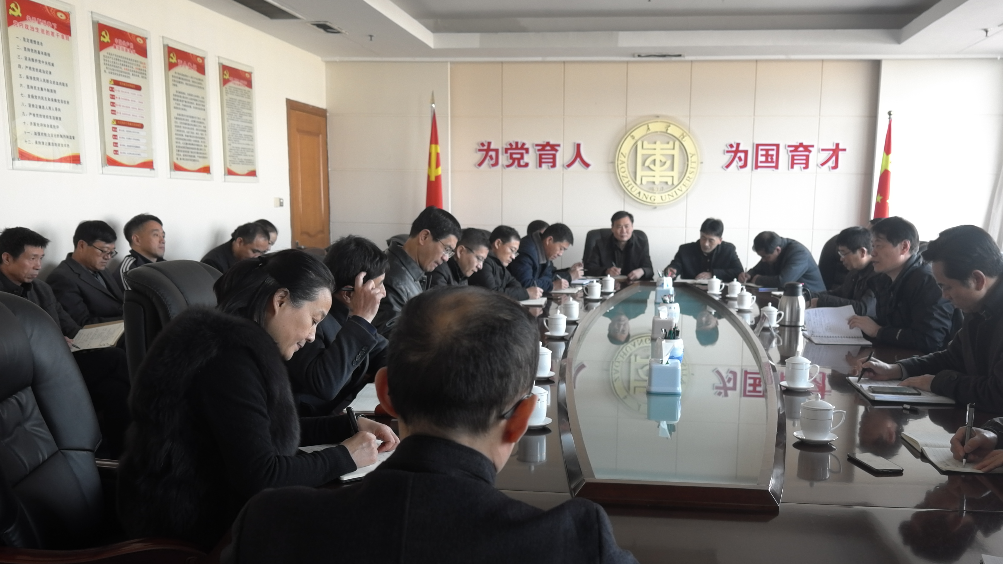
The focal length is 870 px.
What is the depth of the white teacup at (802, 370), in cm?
297.0
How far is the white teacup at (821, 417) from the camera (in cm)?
234.1
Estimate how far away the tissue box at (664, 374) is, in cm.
283.4
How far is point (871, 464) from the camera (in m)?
2.17
